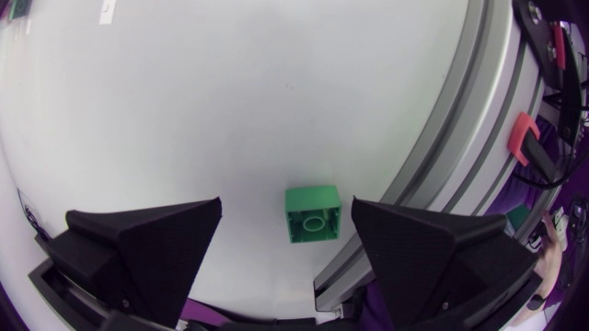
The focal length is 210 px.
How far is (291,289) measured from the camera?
20.7 cm

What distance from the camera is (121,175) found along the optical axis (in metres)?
0.134

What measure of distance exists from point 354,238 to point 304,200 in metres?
0.073

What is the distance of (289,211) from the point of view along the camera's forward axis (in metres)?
0.111

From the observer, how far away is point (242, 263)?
7.07 inches

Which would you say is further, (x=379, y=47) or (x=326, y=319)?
(x=326, y=319)

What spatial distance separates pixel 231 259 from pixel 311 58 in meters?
0.184

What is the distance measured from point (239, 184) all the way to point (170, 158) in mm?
50

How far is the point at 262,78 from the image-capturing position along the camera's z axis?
0.331ft

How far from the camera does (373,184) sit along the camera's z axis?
0.132 meters

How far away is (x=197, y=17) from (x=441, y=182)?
15.3 cm

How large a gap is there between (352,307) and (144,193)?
20.3 cm

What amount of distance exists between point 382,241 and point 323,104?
0.073m

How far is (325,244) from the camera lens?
6.37 inches

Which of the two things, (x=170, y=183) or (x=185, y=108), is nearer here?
(x=185, y=108)

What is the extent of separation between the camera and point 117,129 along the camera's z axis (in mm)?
114

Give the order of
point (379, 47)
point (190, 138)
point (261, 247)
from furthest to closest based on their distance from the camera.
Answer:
point (261, 247), point (190, 138), point (379, 47)

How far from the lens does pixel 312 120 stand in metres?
0.111

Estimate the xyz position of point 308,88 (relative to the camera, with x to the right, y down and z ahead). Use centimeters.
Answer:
(1.2, -3.1, 10.3)

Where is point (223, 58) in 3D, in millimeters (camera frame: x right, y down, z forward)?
(-32, -47, 96)

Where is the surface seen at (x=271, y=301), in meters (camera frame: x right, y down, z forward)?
(-0.020, 0.205, 0.229)

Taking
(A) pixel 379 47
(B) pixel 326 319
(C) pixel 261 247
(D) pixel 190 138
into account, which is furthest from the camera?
(B) pixel 326 319

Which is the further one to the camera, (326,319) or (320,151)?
(326,319)
